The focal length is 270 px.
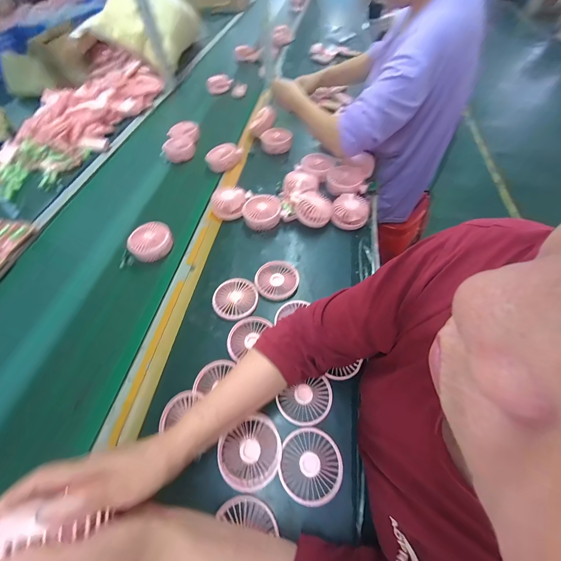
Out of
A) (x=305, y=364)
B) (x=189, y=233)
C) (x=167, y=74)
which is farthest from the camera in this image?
(x=167, y=74)

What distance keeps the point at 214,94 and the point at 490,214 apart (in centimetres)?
187.4

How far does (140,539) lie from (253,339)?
0.939ft

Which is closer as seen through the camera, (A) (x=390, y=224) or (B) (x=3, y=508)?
(B) (x=3, y=508)

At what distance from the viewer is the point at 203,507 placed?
34.5 cm

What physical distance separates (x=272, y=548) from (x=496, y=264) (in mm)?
350

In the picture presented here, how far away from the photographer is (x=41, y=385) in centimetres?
51.9

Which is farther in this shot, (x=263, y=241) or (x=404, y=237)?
(x=404, y=237)

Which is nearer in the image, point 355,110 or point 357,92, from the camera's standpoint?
point 355,110

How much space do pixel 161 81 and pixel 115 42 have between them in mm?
198

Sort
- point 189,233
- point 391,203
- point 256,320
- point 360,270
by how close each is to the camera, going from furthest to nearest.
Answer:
point 391,203, point 189,233, point 360,270, point 256,320

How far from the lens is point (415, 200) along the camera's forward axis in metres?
0.887

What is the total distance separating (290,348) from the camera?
36.1 centimetres

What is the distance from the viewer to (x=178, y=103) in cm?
106.5

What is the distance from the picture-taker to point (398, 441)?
26.4 centimetres

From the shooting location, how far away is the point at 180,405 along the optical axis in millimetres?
418

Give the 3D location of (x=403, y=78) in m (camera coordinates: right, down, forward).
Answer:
(0.252, -0.412, 0.550)

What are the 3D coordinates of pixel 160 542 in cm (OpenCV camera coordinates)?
(-10.9, 23.7, 24.3)

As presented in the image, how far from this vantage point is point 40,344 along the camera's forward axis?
54.7 cm

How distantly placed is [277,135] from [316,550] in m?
0.871

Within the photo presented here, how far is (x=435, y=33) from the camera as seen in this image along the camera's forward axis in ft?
1.947

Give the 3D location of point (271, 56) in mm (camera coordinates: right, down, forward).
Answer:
(-44, -1049, 1261)

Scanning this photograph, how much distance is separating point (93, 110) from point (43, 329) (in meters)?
0.833
